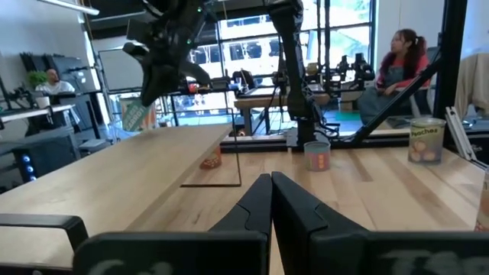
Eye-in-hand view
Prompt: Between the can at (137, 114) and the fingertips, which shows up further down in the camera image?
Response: the fingertips

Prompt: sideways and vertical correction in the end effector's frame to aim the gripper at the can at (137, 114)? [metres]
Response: left 0.211 metres, then down 0.055 metres

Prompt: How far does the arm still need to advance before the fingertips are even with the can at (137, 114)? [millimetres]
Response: 340 millimetres

